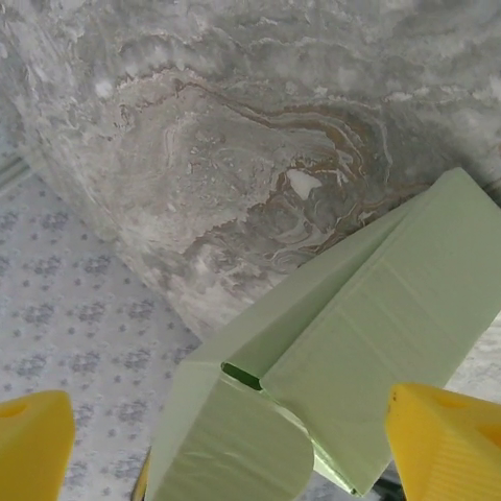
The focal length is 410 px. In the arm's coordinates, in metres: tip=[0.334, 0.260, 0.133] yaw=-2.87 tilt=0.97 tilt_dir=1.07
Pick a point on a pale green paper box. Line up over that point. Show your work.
Pale green paper box: pixel (390, 303)
Going straight down, the gripper lands at: (479, 136)
Error right in the image ≈ 0.013 m (measured in the arm's xy plane; from this camera angle, the point appears left of the landing spot)
Error up in the image ≈ -0.021 m
Image right, in the arm's axes = (cos(yaw), sin(yaw)) = (cos(-2.87), sin(-2.87)) = (-0.963, -0.268)
Image up, in the arm's axes = (-sin(yaw), cos(yaw)) = (0.268, -0.963)
Move = error right × image right + error up × image up = 0.013 × (-0.963, -0.268) + (-0.021) × (0.268, -0.963) = (-0.018, 0.017) m
Goal = tip + move = (0.334, 0.260) + (-0.018, 0.017) = (0.316, 0.277) m
Distance to move = √((-0.018)² + 0.017²) = 0.025 m
Lined up before moving (within 0.02 m)? 0.025 ≥ 0.02, so no
